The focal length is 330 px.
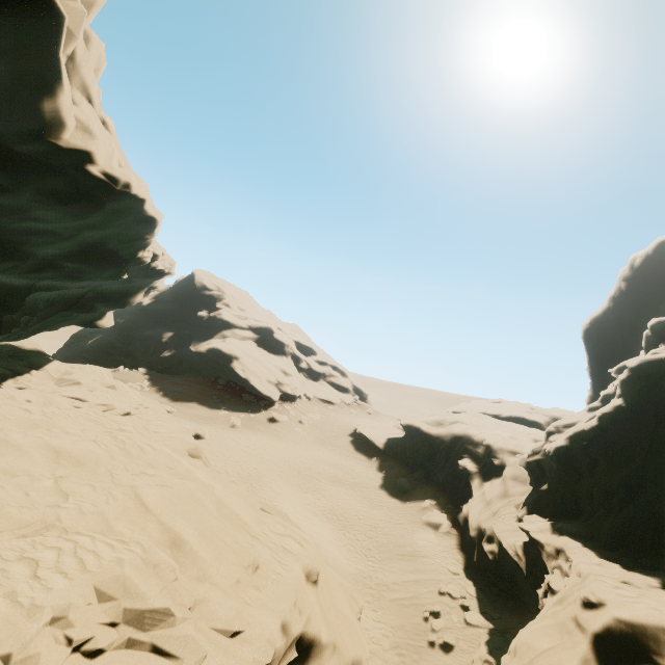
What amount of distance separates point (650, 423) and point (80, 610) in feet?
57.6

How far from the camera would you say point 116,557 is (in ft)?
16.2

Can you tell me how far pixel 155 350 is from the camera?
5253 cm

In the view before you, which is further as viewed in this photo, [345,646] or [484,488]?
[484,488]

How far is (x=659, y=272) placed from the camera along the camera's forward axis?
28.5m

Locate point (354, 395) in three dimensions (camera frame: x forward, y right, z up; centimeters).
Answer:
(6397, 430, -1209)

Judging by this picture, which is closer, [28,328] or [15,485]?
[15,485]

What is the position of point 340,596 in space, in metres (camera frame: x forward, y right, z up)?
(8.41, 0.20, -6.69)

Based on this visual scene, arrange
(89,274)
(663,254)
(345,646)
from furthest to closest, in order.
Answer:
(663,254)
(89,274)
(345,646)

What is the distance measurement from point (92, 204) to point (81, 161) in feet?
3.72

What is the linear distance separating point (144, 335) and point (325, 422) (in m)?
32.5

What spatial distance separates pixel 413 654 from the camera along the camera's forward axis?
47.8 ft

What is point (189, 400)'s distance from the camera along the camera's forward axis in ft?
138

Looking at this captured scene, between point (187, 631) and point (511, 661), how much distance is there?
9.36m

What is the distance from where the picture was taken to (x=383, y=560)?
69.1 feet

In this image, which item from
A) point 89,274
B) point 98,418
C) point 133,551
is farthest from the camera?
point 89,274

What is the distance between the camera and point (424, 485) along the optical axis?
30.8 metres

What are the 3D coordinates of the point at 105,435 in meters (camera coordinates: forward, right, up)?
(7.98, -5.45, -2.48)

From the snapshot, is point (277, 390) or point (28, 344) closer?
point (28, 344)

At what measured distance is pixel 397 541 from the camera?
2283 cm

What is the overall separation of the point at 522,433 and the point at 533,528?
17.4m

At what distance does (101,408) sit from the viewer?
53.3 feet

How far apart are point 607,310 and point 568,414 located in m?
19.4
